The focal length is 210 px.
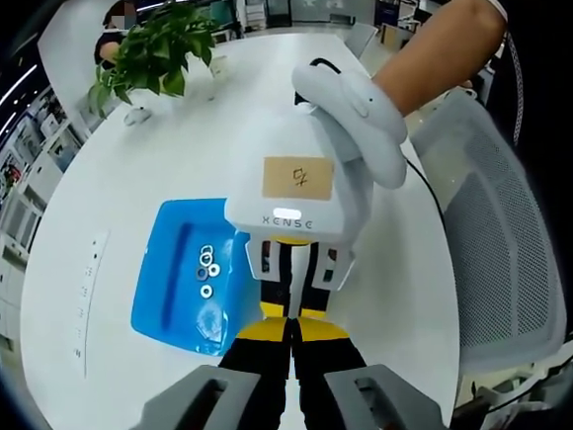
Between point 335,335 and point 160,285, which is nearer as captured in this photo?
point 335,335

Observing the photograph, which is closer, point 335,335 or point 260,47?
point 335,335

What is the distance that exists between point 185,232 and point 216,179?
0.338 ft

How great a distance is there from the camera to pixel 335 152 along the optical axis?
7.3 cm

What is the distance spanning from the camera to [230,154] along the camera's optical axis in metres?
0.355

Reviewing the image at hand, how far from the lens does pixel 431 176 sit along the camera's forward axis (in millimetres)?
340

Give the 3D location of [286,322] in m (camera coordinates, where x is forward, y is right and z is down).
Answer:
(0.103, 0.000, 0.058)

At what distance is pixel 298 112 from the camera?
0.078m

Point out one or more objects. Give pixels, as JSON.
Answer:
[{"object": "mesh chair", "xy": [504, 242]}]

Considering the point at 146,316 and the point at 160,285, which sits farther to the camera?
the point at 160,285

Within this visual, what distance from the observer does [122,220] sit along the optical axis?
29.8cm

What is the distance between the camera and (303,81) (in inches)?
2.71

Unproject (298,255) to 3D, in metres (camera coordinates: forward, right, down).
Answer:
(0.248, 0.015, 0.049)

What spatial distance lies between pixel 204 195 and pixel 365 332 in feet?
0.958

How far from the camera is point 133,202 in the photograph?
31.8 centimetres

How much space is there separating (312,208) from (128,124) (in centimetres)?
76.1

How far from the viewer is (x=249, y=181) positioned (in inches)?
3.06

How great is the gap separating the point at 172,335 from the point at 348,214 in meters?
0.223
